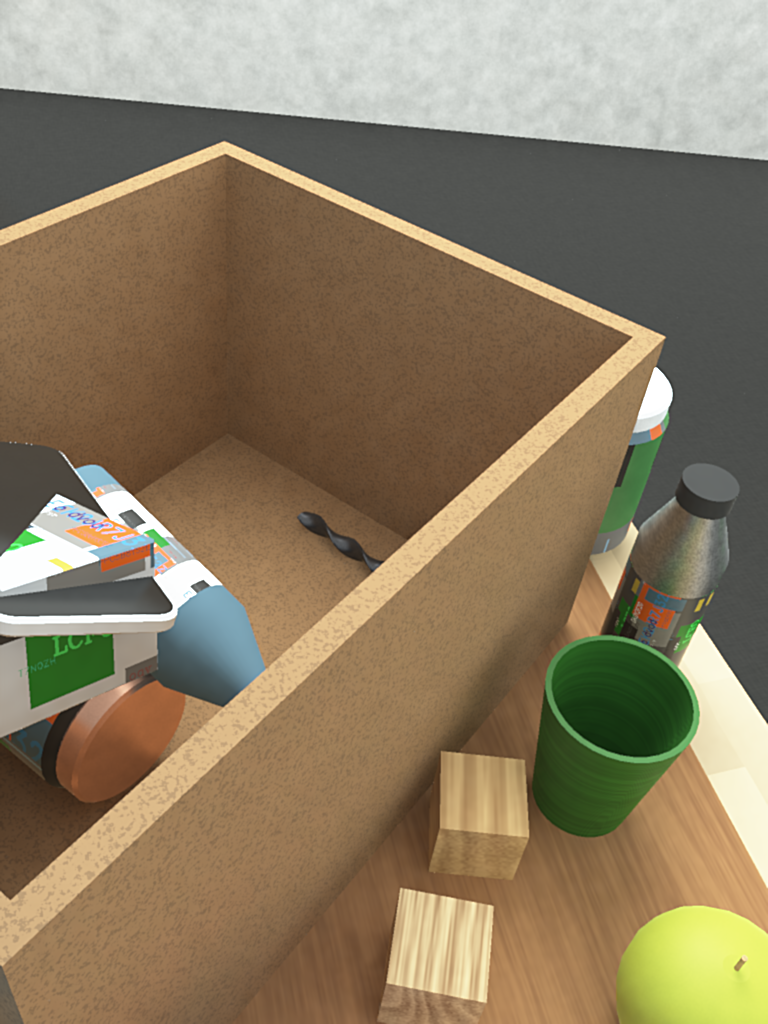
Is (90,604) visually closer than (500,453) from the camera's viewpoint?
Yes

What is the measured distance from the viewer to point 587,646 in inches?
20.67

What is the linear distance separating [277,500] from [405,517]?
94mm

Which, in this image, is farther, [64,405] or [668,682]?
[64,405]

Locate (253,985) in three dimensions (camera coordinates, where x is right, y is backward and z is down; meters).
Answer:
(-0.059, -0.454, 0.214)

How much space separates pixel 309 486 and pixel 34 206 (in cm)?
219.8

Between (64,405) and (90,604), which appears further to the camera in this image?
(64,405)

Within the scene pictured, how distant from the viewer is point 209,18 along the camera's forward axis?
9.772 feet

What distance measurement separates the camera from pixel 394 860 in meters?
0.521

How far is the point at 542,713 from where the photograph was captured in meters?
0.511

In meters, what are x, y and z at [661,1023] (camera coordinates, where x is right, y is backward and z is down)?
(0.116, -0.419, 0.213)

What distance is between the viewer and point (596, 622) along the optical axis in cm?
65.6

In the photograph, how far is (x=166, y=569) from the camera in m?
0.479

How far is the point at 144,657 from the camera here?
425 millimetres

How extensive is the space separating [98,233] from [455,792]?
13.99 inches

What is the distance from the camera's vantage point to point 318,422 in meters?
0.683

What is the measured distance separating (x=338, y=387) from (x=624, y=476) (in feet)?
0.634
